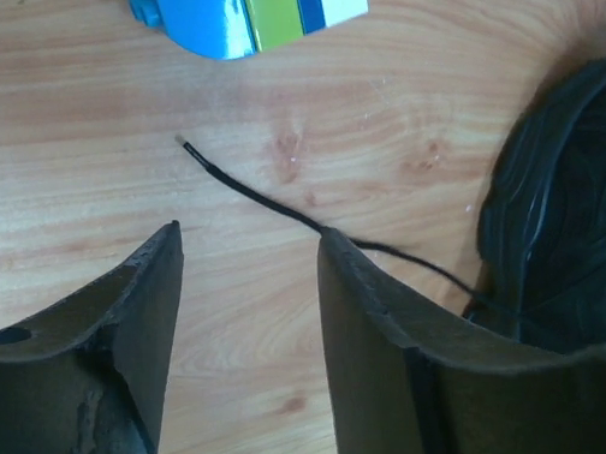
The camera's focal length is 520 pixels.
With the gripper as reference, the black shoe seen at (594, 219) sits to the right.
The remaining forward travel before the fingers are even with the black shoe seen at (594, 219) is 7.8 centimetres.
